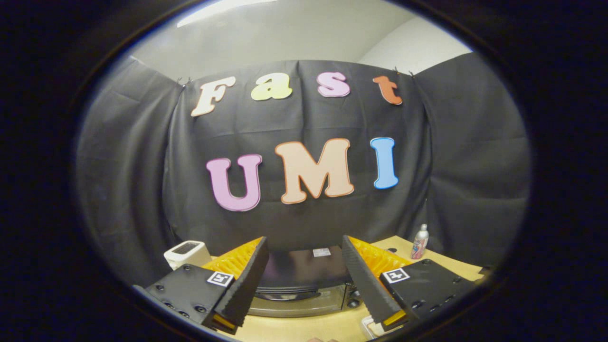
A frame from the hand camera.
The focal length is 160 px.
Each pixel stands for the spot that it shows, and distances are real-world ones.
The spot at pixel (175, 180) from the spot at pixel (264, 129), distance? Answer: approx. 63 cm
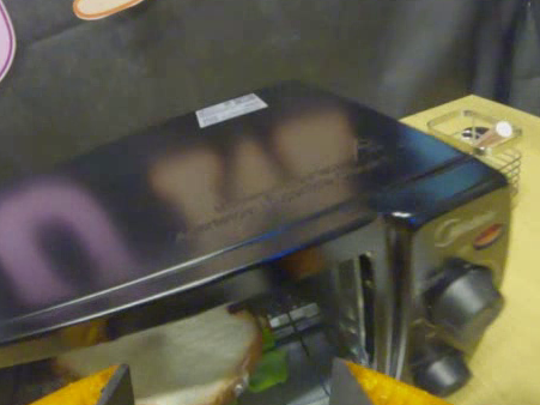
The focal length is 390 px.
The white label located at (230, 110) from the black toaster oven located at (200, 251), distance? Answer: approx. 17 cm
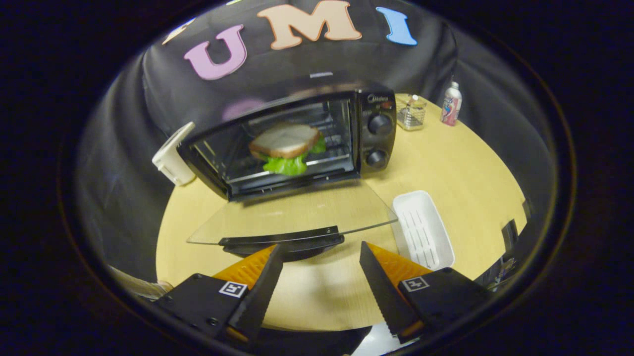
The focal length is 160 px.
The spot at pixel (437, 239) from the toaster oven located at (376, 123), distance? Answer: approx. 22 cm
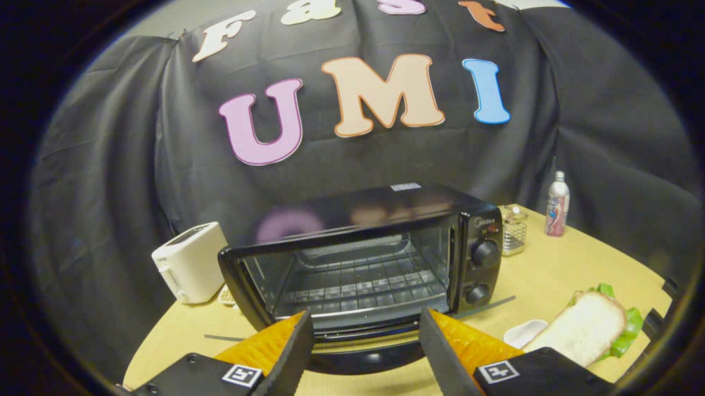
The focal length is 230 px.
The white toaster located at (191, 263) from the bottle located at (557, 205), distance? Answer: approx. 91 cm
